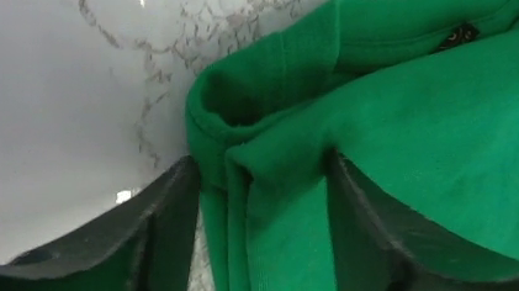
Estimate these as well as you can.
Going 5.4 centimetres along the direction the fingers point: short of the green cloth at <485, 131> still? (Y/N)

N

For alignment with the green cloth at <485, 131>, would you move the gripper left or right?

Right

